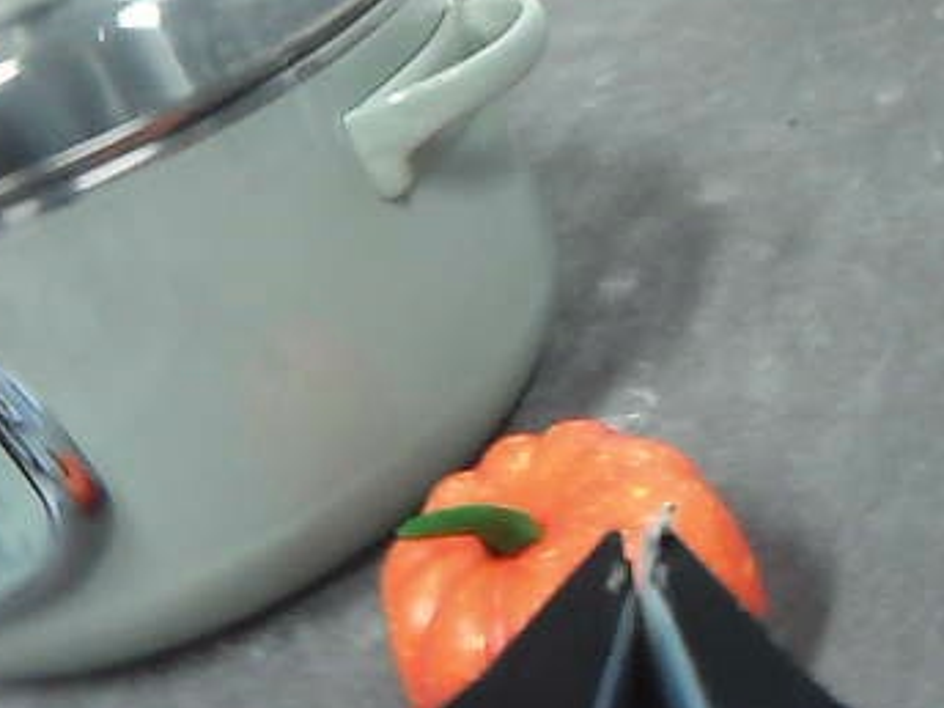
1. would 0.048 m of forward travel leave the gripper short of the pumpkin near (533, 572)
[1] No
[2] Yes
[2]
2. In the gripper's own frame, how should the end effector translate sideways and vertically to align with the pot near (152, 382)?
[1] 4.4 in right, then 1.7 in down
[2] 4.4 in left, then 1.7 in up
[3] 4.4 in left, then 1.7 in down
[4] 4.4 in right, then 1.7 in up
[3]
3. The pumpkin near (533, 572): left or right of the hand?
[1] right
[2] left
[2]
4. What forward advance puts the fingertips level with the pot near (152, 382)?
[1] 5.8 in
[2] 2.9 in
[1]
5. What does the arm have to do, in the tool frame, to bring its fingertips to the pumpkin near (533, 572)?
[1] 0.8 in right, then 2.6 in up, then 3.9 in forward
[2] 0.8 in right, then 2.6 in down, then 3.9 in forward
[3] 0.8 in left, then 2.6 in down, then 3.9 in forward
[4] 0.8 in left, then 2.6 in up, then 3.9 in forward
[3]
